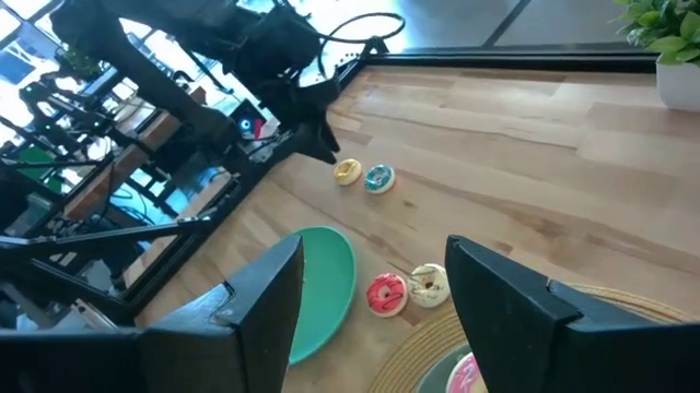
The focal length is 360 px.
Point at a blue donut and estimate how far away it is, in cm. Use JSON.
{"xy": [381, 178], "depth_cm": 53.4}
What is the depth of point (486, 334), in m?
0.083
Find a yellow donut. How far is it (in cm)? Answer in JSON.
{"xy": [347, 173], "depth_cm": 58.5}
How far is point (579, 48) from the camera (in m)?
0.483
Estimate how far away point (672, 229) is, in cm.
31.3
